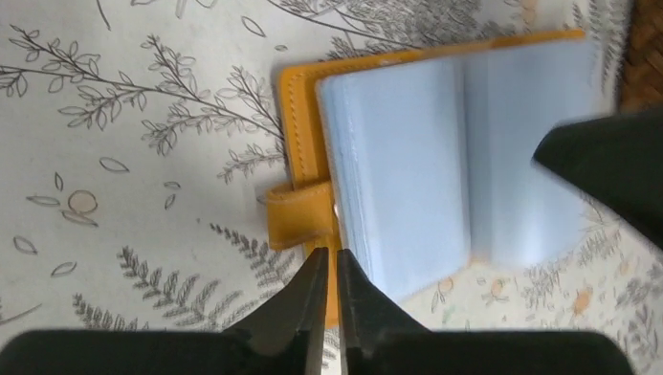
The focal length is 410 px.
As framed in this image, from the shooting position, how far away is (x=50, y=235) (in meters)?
0.121

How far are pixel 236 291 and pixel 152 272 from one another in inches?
1.20

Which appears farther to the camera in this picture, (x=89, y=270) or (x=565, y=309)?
(x=565, y=309)

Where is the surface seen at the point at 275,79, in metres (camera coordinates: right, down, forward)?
(-0.019, -0.037, 0.144)

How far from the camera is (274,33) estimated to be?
0.463 ft

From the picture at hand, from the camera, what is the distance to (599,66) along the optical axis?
22.7cm

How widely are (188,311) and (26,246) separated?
5.3cm

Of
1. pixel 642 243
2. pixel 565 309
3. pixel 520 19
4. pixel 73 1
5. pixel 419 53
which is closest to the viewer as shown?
pixel 73 1

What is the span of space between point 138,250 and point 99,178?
1.01 inches

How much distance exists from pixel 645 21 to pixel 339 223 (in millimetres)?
209

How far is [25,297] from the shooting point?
0.121 metres

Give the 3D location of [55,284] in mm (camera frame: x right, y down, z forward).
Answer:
(-84, 29, 124)

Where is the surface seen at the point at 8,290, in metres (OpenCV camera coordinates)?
(-0.094, 0.030, 0.119)

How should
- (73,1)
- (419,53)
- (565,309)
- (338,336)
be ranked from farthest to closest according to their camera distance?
(565,309) → (419,53) → (73,1) → (338,336)

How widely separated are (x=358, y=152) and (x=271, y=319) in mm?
80

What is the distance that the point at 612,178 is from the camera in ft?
0.386

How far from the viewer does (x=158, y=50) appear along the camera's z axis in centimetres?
12.6

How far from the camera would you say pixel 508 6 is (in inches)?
7.37

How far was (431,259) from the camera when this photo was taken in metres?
0.174

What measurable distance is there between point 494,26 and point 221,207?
143mm

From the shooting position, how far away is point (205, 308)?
0.482ft

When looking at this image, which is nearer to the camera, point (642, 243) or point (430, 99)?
point (430, 99)
